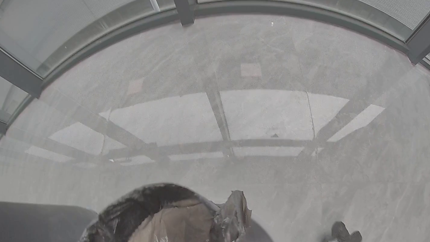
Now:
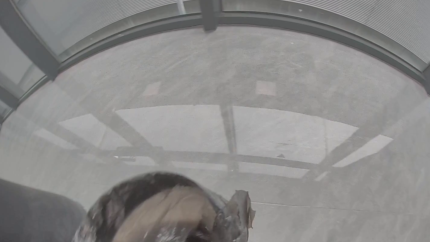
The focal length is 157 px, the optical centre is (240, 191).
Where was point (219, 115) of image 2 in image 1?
[210, 109]
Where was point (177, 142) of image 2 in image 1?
[175, 139]
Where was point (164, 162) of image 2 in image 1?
[166, 160]
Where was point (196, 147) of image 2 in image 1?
[193, 142]
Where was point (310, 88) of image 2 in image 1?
[293, 71]
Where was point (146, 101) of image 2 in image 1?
[138, 104]
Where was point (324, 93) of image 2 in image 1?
[307, 74]
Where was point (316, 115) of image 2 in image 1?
[300, 97]
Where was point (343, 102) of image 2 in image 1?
[326, 81]
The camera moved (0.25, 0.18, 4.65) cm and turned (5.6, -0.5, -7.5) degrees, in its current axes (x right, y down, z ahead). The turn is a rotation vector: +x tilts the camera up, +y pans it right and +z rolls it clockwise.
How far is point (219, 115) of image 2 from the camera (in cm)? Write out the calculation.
Match in image 1: (210, 109)
Lens distortion: too large to triangulate
Depth by eye ≈ 46.7 cm
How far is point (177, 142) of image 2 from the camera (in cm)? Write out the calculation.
Match in image 1: (175, 139)
Lens distortion: too large to triangulate
Depth by eye ≈ 45.1 cm
